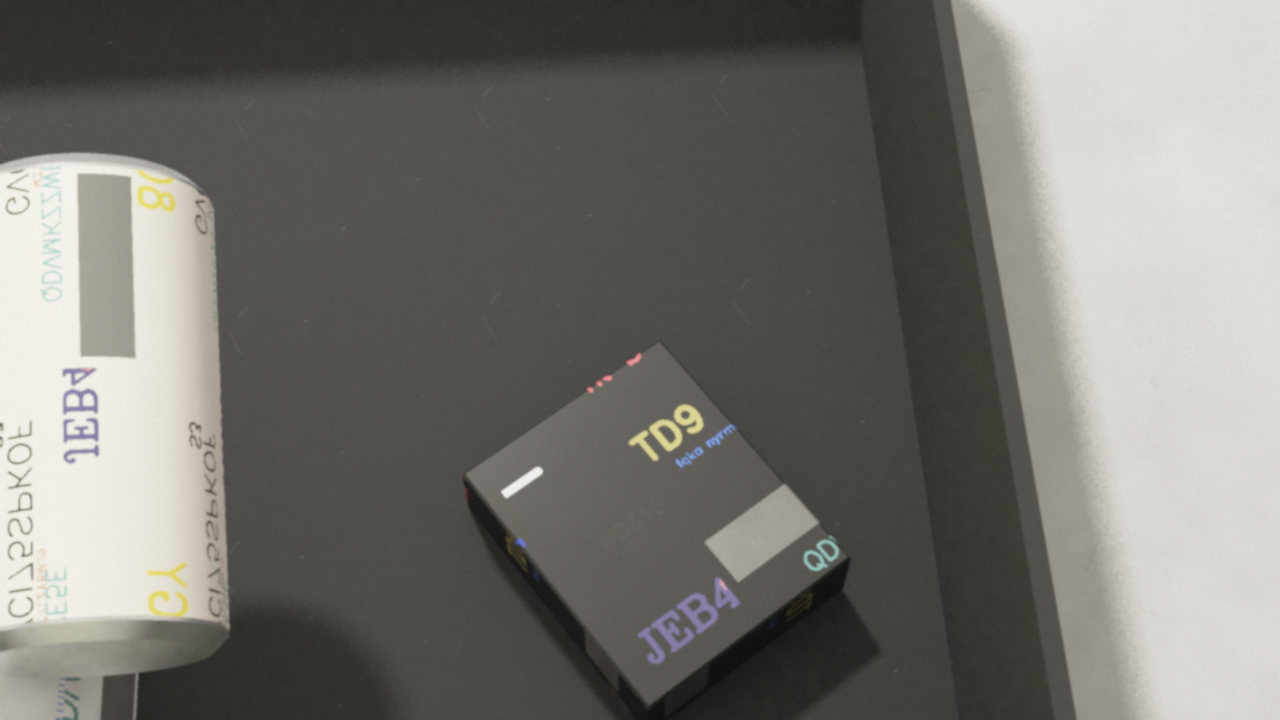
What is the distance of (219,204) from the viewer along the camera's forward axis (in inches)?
25.64

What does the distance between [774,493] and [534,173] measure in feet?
0.503

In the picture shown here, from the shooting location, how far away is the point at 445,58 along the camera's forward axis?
679 millimetres

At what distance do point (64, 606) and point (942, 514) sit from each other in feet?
0.854

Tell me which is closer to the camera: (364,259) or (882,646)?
(882,646)

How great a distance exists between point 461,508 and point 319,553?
0.046 m

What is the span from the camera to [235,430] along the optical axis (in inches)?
24.11

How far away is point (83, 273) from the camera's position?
1.530 feet

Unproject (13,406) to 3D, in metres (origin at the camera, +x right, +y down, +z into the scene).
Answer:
(-0.149, 0.011, 0.457)

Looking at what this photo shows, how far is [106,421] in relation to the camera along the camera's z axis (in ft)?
1.501

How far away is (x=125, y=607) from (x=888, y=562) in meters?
0.244

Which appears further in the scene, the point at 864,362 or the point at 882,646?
the point at 864,362

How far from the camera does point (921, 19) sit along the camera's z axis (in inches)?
22.20

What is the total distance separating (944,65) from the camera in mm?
535

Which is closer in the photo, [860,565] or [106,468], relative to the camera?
[106,468]

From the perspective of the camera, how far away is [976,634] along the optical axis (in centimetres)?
53.5

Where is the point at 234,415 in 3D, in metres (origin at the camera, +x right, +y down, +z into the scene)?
(-0.130, 0.018, 0.615)
